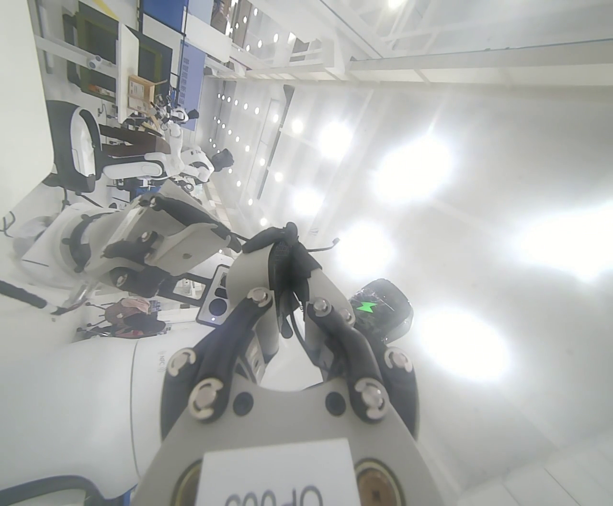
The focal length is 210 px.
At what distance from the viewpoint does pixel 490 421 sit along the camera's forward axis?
257.1 cm

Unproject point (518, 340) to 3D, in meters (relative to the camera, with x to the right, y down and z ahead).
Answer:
(2.496, 0.992, 2.381)

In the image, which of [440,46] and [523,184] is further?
[440,46]

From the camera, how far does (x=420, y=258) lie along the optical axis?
10.550 ft

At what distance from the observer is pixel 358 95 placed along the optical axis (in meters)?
4.330

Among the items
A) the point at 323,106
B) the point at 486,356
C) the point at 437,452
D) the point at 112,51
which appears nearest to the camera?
the point at 112,51

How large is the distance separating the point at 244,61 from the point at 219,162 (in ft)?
17.368

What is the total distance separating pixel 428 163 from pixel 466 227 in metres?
1.120

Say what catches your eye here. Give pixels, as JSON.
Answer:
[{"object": "zip tie", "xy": [322, 249]}]

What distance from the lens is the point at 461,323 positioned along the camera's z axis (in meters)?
2.775

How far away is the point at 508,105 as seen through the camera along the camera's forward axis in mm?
2542

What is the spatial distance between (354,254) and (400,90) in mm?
2971

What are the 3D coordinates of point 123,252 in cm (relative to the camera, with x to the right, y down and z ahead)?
(-10.9, 0.1, 13.6)

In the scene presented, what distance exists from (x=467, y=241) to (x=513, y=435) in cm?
225.0

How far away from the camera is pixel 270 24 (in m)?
5.520

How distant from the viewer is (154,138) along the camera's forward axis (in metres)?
2.478

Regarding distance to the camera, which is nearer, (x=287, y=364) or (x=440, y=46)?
(x=287, y=364)

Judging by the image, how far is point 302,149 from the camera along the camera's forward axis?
5370 millimetres
